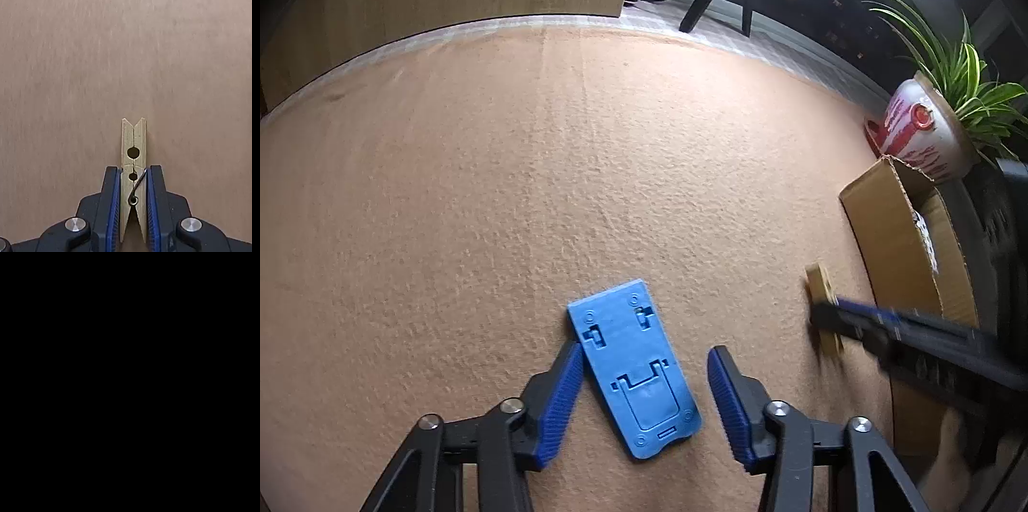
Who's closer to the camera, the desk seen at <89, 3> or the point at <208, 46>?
point at <208, 46>

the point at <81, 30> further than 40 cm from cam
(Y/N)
N.

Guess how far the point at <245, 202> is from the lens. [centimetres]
11.5

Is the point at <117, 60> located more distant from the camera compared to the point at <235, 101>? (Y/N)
Y.

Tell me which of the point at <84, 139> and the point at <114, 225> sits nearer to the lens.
point at <114, 225>

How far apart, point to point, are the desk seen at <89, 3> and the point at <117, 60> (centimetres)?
5.0

